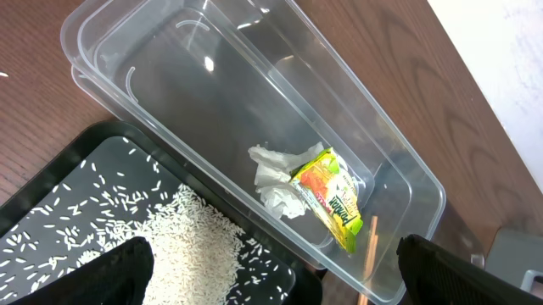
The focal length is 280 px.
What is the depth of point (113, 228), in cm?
23.4
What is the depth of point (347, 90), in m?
0.236
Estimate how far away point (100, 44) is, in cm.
22.6
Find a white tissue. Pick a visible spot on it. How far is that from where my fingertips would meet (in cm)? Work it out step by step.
Where the fingertips would meet: at (271, 250), depth ≈ 9.5 cm
White tissue: at (280, 198), depth ≈ 26.2 cm
Ahead = object depth - fingertip depth = 26.2 - 9.5 = 16.7 cm
Right of the fingertips ≈ 0.7 cm
Down from the fingertips ≈ 1.0 cm
Total distance = √(ahead² + right² + down²) = √(16.7² + 0.7² + 1.0²) = 16.7 cm
